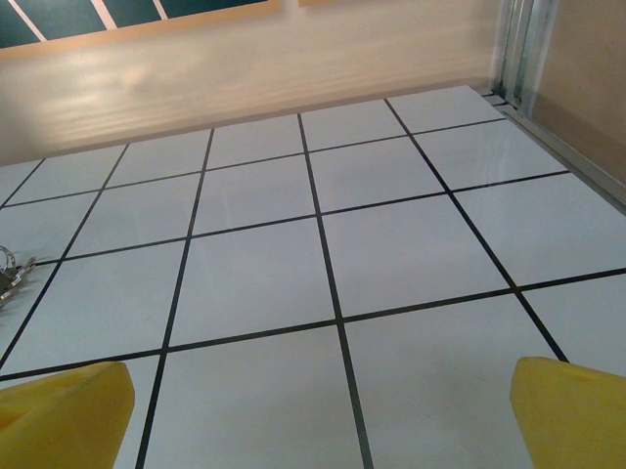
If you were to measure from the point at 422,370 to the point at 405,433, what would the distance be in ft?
0.103

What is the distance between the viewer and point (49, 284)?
10.81 inches

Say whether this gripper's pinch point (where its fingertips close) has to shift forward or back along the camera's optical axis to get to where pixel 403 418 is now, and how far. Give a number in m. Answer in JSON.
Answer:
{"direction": "forward", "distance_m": 0.077}

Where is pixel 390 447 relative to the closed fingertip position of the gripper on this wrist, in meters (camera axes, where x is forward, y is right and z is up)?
(0.069, 0.031, -0.054)

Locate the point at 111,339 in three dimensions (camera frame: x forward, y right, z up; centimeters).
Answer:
(22.6, -11.8, -6.0)

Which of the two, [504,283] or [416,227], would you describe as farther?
[416,227]

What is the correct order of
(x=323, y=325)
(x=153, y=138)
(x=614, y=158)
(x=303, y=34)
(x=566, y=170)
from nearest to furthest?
(x=323, y=325), (x=566, y=170), (x=614, y=158), (x=303, y=34), (x=153, y=138)

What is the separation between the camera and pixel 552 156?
1.016 feet

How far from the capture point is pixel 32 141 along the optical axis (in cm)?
45.5

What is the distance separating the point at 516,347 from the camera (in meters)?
0.188

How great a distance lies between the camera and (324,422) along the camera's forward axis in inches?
6.83

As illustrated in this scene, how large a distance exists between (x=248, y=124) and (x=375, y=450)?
1.204 ft

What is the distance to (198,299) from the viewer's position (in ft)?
0.794

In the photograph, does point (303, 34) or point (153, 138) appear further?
point (153, 138)

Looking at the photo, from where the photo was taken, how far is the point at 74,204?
1.165 ft

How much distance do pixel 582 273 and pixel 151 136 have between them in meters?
0.451

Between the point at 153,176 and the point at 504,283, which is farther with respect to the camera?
the point at 153,176

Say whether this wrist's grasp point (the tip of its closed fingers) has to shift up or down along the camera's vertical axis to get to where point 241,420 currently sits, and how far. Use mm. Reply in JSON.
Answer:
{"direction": "down", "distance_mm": 51}

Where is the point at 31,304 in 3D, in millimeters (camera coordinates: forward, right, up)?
(260, -191, -45)

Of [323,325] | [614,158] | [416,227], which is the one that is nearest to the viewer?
[323,325]

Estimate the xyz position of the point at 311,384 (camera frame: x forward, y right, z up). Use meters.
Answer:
(0.189, -0.001, -0.071)

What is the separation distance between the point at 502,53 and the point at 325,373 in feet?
1.449

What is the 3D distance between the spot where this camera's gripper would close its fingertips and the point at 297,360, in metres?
0.111

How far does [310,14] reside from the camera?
1.337ft

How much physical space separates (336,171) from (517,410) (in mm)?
266

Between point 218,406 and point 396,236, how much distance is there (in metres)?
0.152

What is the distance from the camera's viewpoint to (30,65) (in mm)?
408
